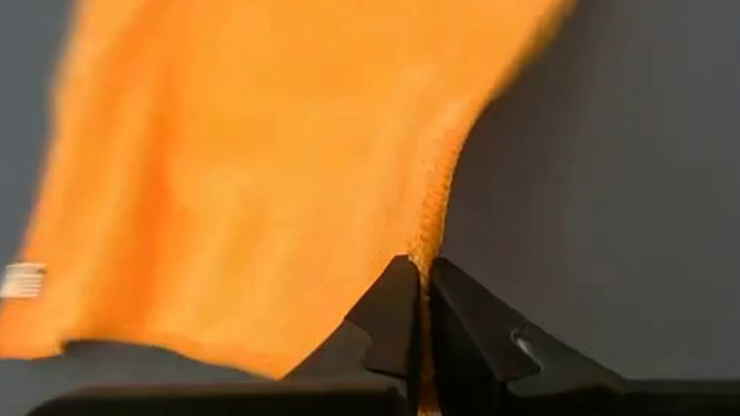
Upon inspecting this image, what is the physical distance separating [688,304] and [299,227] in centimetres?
16.9

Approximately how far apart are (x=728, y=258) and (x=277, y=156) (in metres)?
0.204

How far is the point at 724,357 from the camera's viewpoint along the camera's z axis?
0.630 feet

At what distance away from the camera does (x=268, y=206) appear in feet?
0.785

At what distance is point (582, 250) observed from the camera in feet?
0.721

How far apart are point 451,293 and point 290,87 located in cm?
18.9

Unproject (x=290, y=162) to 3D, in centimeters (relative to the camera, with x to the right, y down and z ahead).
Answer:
(-3.9, -2.2, 24.0)

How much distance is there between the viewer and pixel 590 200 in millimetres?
224

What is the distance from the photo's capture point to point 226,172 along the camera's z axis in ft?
0.840

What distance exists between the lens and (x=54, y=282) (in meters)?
0.282

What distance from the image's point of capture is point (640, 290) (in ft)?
0.682

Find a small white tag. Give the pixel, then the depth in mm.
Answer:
(23, 281), 297 mm

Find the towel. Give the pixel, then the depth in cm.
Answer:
[282, 147], 24.4 cm

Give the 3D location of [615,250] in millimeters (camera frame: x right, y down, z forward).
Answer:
(108, 19, 215)

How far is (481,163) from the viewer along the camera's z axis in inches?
9.50

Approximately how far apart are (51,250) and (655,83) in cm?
33.6
